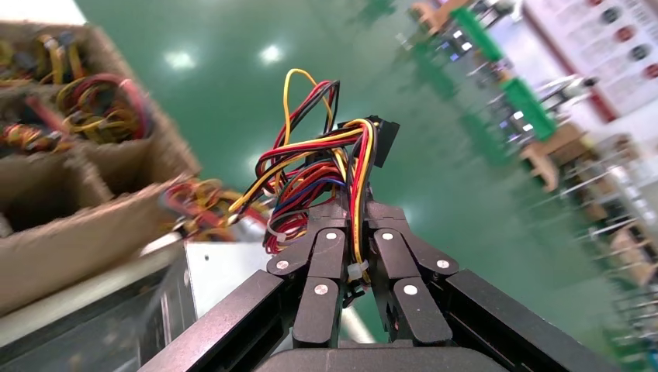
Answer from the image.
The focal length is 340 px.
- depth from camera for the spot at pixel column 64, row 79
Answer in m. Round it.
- 0.41 m
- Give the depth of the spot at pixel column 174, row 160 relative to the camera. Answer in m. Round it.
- 0.44 m
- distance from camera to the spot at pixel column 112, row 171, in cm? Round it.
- 43 cm
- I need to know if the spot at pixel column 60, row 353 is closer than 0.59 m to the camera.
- Yes
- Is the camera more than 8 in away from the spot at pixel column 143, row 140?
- Yes
